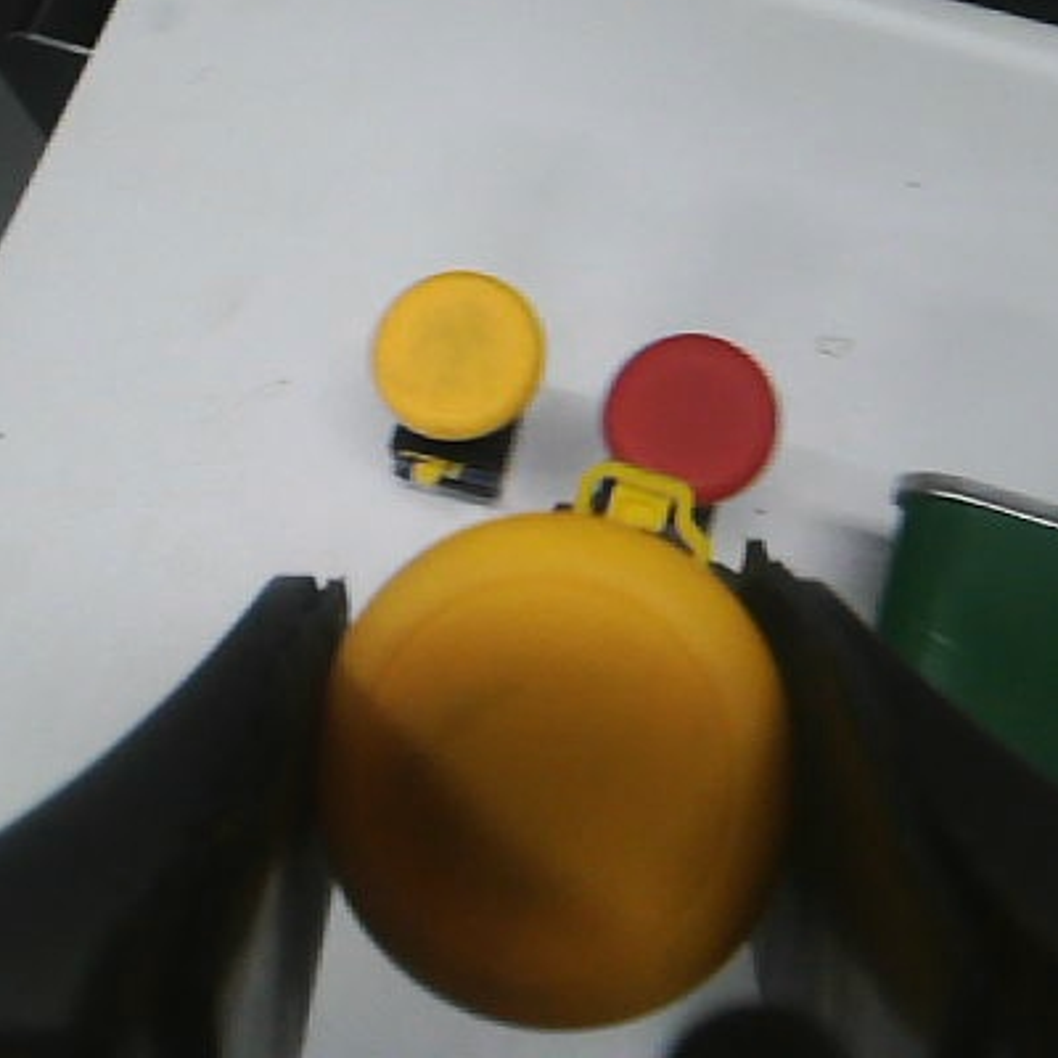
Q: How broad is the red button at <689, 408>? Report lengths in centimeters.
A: About 3.6 centimeters across.
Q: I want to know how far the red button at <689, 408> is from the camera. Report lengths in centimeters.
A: The depth is 27.8 centimeters.
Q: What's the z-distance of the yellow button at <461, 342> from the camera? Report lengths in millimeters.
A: Maybe 282 millimeters.
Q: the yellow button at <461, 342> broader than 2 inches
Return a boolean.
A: false
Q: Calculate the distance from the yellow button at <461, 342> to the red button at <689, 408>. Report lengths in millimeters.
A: 51 millimeters or so.
